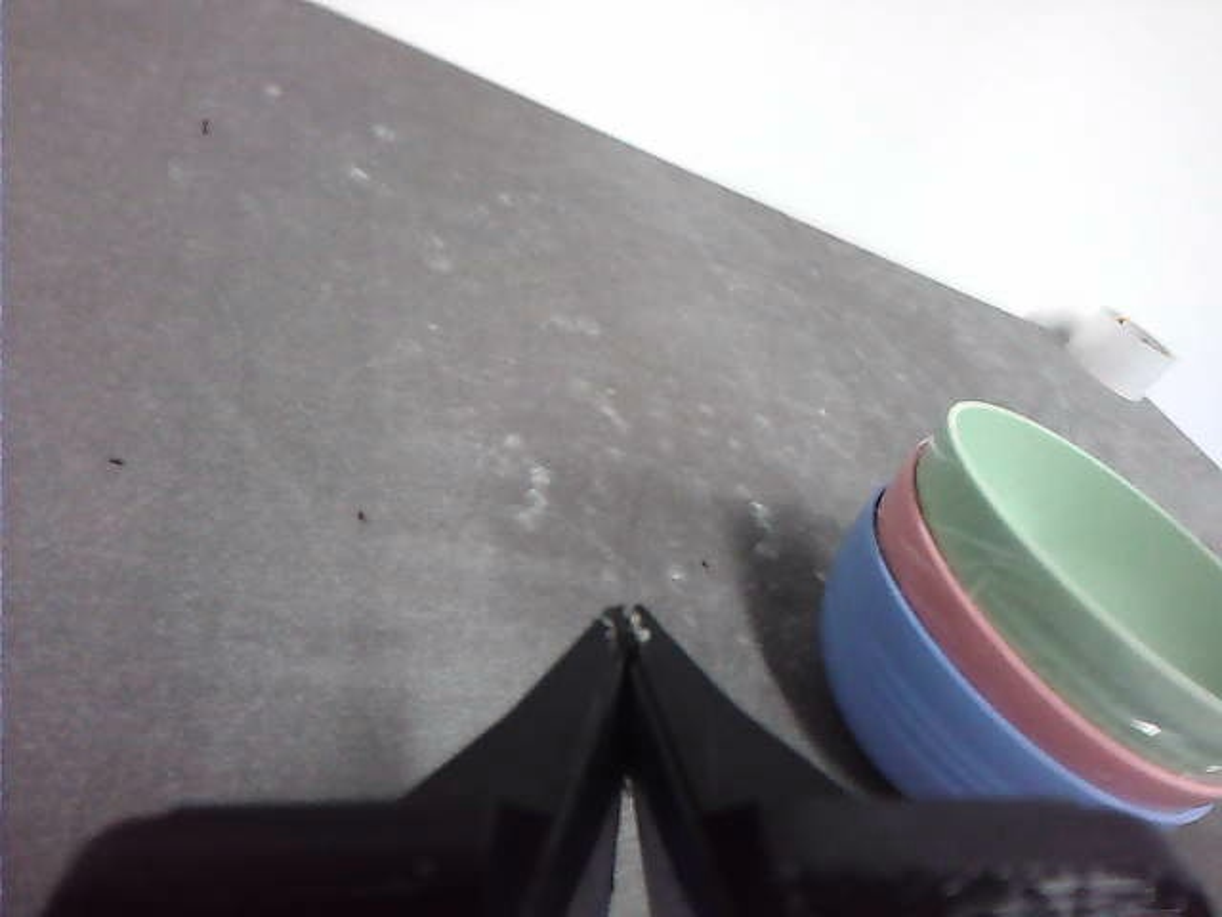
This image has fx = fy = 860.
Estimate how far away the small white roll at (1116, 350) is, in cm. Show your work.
True span ≈ 11.2 cm
Edge pixels: (1082, 321), (1155, 383)
Apparent span = √((1155 − 1082)² + (383 − 321)²) = 96 px
Distance = focal length × true span / apparent span = 860 × 11.2 / 96 = 100.3 cm
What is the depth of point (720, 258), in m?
0.691
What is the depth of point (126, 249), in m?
0.339
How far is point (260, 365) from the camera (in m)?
0.328
